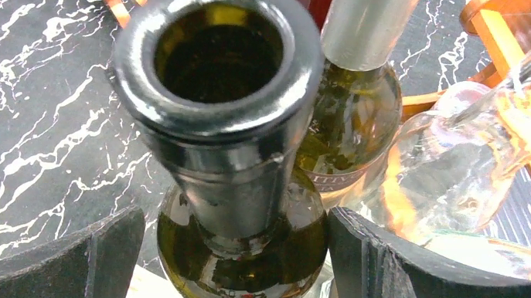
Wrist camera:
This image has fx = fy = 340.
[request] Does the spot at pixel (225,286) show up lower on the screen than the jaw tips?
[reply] Yes.
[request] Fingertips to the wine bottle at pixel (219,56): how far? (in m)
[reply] Approx. 0.090 meters.
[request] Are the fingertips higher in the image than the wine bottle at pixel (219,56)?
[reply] No.
